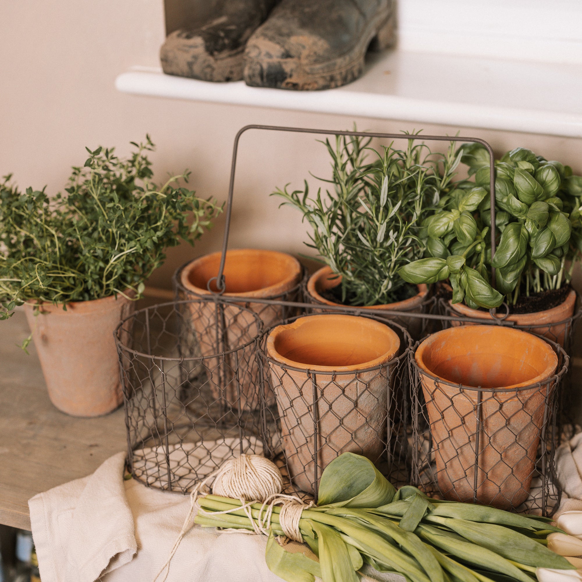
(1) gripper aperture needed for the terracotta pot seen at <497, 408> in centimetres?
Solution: 10.2
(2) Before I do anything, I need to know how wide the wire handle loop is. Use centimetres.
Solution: 24.8
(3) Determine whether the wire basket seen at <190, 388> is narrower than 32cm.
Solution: yes
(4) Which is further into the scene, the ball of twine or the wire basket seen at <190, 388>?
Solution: wire basket
